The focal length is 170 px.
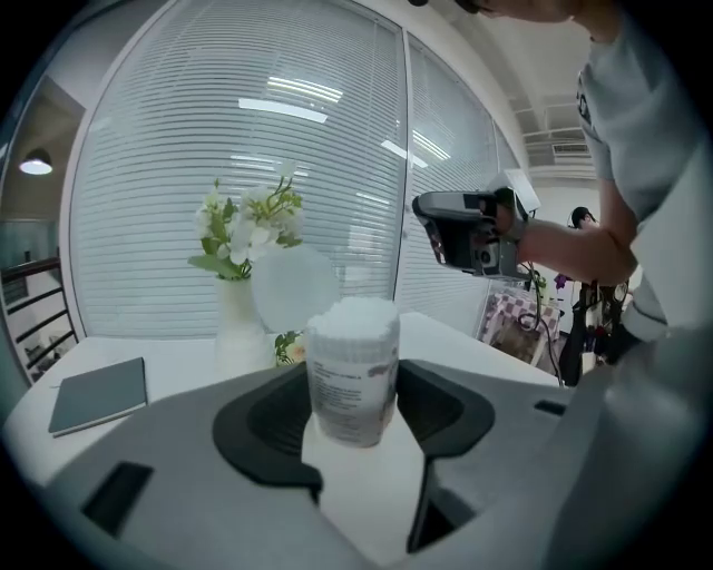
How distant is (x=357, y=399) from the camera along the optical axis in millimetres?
68

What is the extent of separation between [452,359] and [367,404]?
455 millimetres

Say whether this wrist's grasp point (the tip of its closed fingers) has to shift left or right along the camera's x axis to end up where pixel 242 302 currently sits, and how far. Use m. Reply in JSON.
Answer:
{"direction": "left", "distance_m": 0.154}

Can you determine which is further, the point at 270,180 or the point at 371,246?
the point at 371,246

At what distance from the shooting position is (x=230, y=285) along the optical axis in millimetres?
175

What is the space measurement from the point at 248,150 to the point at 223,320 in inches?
16.94

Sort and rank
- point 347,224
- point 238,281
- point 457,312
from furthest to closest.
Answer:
point 457,312
point 347,224
point 238,281

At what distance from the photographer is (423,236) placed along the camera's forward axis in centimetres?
69.8

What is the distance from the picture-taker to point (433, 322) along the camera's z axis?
653mm

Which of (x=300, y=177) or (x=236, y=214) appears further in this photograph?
(x=300, y=177)

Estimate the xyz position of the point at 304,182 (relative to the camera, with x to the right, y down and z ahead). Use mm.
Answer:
(-145, -288, 421)

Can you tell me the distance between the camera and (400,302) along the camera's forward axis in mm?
700

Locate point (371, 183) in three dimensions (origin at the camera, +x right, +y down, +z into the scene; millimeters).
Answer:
(52, -346, 525)

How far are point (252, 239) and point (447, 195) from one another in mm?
221

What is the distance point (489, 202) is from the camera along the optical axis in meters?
0.167

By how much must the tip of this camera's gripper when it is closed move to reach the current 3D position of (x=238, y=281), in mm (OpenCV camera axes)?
(-148, -57, 68)

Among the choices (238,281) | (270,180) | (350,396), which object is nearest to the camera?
(350,396)

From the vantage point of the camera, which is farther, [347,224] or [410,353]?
[347,224]

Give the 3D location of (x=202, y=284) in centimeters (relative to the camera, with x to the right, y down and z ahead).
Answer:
(-38.9, 0.2, 33.7)

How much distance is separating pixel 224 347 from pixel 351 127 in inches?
26.79

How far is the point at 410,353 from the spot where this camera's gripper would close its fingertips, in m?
0.375

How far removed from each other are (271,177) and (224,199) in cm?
31.4

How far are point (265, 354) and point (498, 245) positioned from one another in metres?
0.354

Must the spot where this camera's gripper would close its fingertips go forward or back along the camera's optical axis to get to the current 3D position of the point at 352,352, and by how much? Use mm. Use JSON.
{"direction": "back", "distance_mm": 45}

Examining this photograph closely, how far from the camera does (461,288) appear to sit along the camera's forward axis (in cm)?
101.1

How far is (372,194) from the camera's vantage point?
0.536 m

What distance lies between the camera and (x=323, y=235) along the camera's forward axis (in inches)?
19.13
